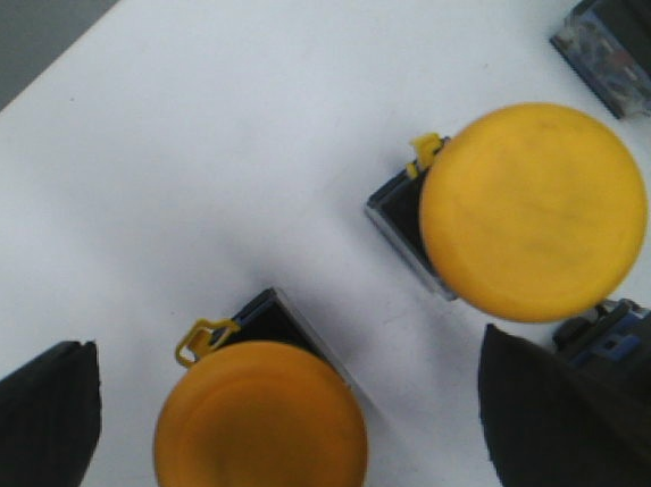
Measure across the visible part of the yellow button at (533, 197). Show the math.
Actual span: about 3.7 cm
Opposite edges: (533, 103), (533, 320)
Span in pixels = 320 - 103 = 217 px
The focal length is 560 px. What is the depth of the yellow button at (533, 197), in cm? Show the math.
Depth = focal length * actual span / span in pixels = 560 * 3.7 / 217 = 9.5 cm
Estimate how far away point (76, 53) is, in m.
0.167
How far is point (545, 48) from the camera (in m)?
0.167
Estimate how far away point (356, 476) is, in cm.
9.7
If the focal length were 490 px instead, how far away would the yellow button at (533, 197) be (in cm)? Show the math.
Depth = focal length * actual span / span in pixels = 490 * 3.7 / 217 = 8.4 cm
